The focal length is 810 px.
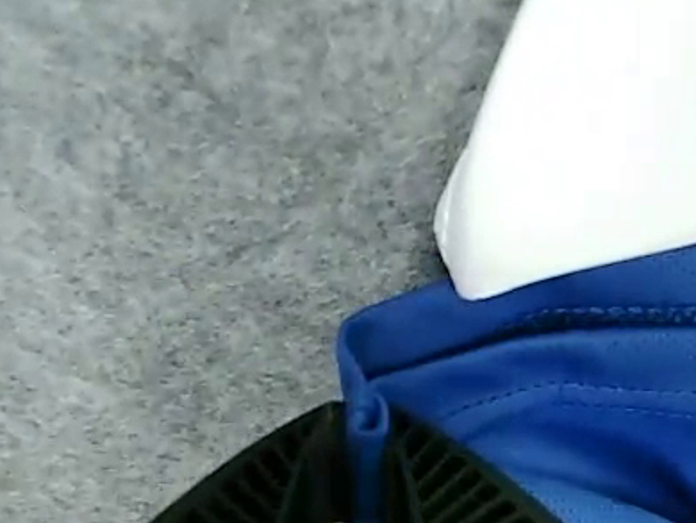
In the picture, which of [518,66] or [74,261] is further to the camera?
[74,261]

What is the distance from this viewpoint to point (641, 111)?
4.17 inches

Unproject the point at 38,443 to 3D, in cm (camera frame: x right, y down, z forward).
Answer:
(-6.7, 3.9, 17.8)

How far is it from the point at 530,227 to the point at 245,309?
6.3cm

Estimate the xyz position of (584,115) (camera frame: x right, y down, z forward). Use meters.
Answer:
(0.031, -0.019, 0.107)

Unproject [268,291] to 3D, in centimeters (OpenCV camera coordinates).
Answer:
(-1.5, 0.6, 15.3)

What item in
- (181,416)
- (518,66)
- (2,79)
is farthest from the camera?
(181,416)

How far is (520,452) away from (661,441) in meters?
0.025

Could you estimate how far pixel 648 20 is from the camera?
0.100 meters

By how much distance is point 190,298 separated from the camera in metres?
0.154

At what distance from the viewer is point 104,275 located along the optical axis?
15.1 cm

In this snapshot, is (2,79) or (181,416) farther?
(181,416)

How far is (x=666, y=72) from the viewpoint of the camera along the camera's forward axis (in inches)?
4.07

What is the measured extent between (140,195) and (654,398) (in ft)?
0.313

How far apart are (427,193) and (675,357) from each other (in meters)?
0.051

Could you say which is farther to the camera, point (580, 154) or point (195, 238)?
point (195, 238)

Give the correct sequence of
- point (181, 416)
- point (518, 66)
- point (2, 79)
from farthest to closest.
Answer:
point (181, 416)
point (2, 79)
point (518, 66)

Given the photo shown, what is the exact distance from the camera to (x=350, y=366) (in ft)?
0.454

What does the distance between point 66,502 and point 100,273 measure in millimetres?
70

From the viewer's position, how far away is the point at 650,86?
104mm

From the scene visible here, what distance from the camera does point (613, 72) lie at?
104mm

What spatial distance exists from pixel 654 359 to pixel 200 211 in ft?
0.268

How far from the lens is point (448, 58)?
0.126 m
